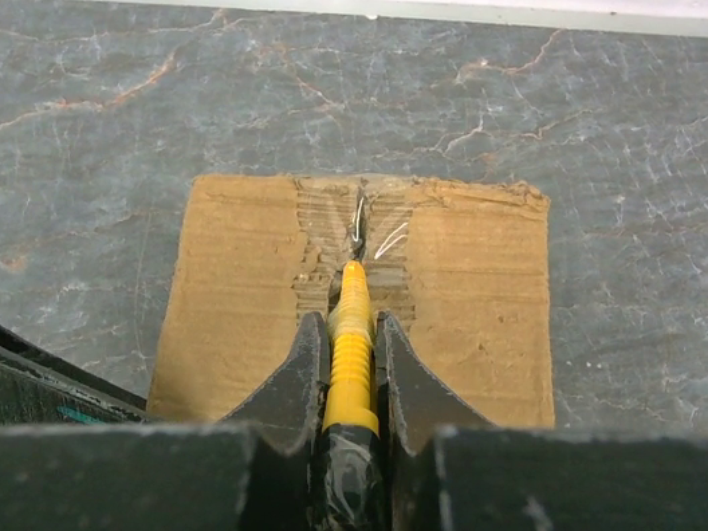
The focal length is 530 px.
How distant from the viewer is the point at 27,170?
44.5 centimetres

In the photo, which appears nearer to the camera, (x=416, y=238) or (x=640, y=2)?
(x=416, y=238)

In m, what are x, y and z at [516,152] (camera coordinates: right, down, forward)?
(0.130, -0.091, 0.417)

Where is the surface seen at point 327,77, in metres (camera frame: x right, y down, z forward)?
(-0.022, -0.163, 0.452)

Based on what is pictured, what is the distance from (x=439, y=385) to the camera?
0.095 meters

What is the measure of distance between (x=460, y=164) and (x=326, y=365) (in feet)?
1.104

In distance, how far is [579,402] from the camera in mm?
353

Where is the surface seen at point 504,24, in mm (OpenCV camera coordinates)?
(133, -212, 457)

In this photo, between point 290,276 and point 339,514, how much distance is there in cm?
13.9

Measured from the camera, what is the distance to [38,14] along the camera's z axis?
1.639 ft

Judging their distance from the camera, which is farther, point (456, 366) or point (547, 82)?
point (547, 82)

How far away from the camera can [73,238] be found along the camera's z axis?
422mm

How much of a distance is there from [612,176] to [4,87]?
531mm

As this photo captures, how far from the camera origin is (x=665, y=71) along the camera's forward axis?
16.95 inches

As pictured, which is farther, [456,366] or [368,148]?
[368,148]

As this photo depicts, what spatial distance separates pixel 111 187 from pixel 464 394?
1.179ft

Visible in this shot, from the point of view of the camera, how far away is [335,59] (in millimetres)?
458

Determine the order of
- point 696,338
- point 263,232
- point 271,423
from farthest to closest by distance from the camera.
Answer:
point 696,338 > point 263,232 > point 271,423

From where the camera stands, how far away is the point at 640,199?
0.397m

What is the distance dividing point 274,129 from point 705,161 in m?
0.346

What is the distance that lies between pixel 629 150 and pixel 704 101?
0.081 meters

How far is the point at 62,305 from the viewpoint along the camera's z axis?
0.404m

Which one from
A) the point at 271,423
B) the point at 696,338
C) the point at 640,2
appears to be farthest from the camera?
the point at 640,2
